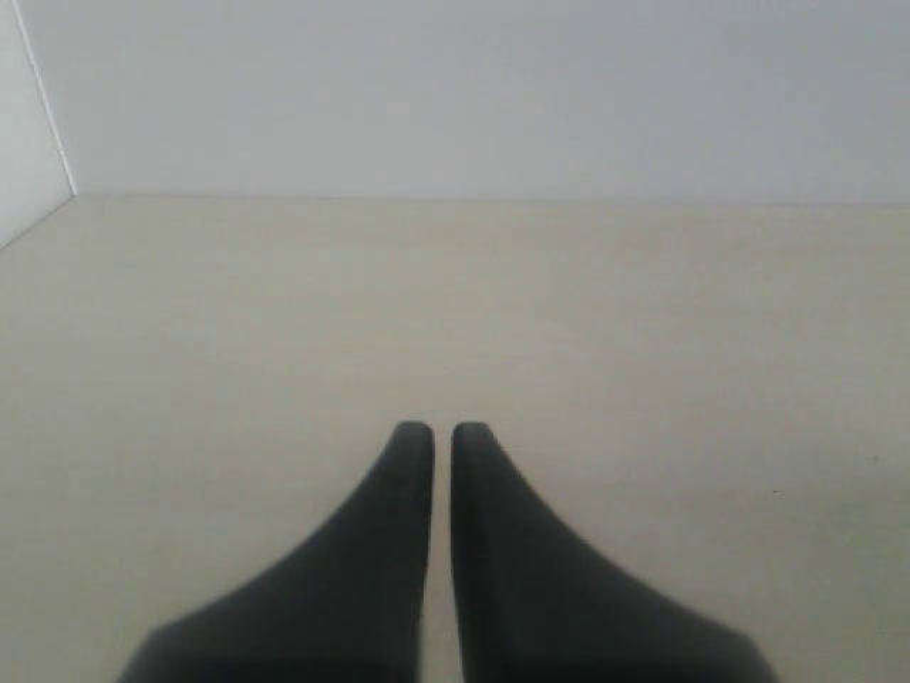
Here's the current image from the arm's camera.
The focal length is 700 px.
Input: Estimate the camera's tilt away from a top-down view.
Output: 56 deg
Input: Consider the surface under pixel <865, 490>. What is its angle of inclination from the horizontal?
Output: 0 deg
